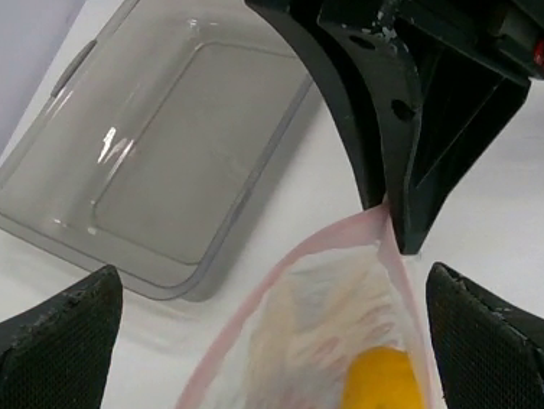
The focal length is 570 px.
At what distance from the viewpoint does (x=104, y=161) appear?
0.709 m

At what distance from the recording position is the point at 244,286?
574mm

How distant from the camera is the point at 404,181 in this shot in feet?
0.656

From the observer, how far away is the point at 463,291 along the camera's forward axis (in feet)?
0.419

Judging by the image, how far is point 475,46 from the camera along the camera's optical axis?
172 mm

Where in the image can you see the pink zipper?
(217, 353)

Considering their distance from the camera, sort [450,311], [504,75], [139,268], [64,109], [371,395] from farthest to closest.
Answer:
1. [64,109]
2. [139,268]
3. [371,395]
4. [504,75]
5. [450,311]

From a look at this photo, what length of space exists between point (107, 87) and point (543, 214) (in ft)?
1.746

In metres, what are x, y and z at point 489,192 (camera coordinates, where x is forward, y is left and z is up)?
(0.545, -0.212, 0.011)

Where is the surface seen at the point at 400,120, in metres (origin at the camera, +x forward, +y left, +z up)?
(0.179, -0.041, 0.027)

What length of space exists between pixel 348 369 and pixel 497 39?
26.6cm

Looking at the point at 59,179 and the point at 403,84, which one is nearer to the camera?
the point at 403,84

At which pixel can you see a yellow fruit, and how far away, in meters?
[387, 408], 0.353 meters

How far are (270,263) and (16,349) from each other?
48.9 centimetres

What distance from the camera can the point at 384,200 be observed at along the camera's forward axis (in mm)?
226

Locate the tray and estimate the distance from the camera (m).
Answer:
[159,165], 0.686 m

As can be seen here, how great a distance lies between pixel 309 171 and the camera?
2.033 feet

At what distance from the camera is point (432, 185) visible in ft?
0.712

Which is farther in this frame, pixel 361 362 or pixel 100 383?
pixel 361 362

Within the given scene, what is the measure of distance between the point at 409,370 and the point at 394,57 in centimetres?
26.6
